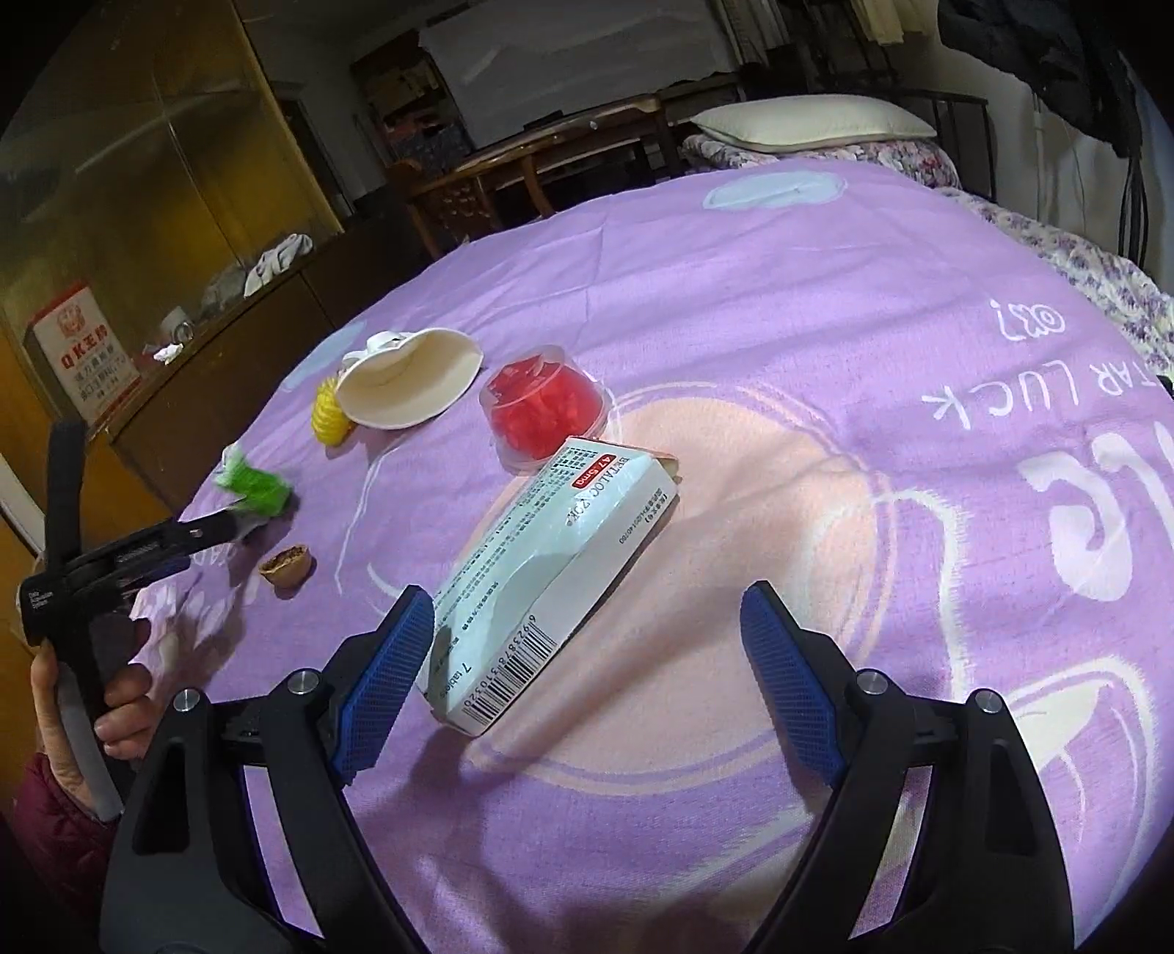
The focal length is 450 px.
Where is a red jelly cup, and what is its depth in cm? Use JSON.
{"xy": [540, 402], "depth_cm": 18.2}
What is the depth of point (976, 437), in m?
0.118
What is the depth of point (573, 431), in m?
0.187
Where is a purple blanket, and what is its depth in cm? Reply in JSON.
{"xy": [907, 428], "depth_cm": 13.5}
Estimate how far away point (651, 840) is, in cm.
8.0
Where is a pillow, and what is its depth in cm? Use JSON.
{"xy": [789, 124], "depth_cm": 83.2}
